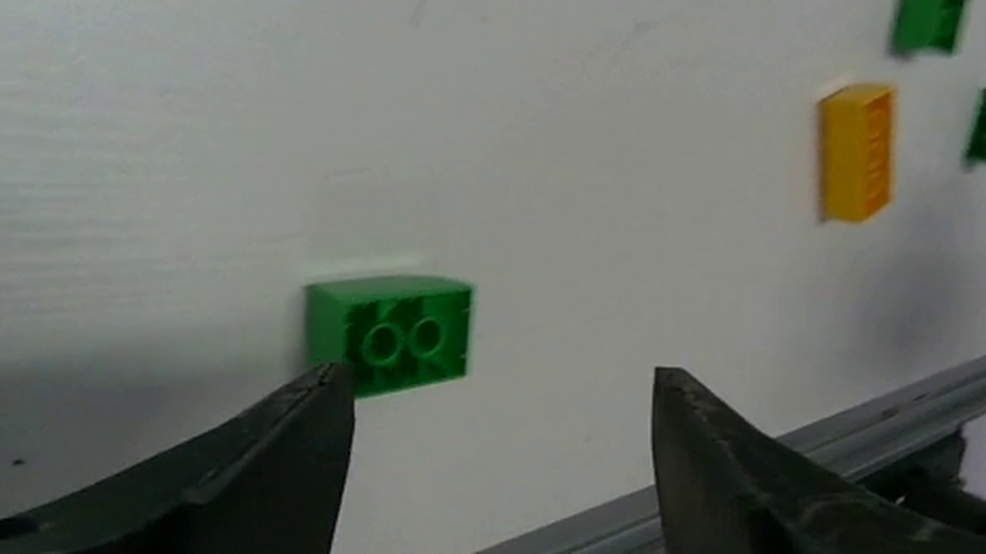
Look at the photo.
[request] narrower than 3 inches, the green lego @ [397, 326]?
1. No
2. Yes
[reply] 2.
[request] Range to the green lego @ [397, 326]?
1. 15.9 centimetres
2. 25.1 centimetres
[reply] 2.
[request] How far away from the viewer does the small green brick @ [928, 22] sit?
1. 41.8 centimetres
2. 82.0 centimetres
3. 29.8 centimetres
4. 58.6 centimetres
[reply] 1.
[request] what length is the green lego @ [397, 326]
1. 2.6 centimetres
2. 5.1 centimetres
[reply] 2.
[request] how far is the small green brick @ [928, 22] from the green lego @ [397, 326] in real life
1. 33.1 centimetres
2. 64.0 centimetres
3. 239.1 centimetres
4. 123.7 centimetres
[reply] 1.
